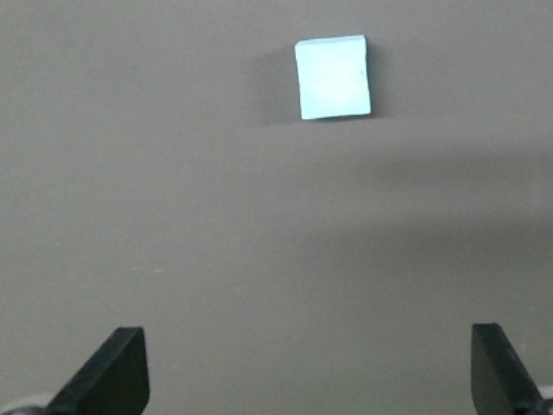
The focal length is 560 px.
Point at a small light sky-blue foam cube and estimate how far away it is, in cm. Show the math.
Location: (331, 62)
Edges: (329, 37), (336, 115)
Span in the image = sqrt((336 - 329)^2 + (115 - 37)^2) = 78 px
True span ≈ 6.4 cm
Depth = focal length * true span / span in the image = 560 * 6.4 / 78 = 45.9 cm
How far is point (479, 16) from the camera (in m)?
0.502
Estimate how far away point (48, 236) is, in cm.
55.6
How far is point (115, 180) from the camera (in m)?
0.542
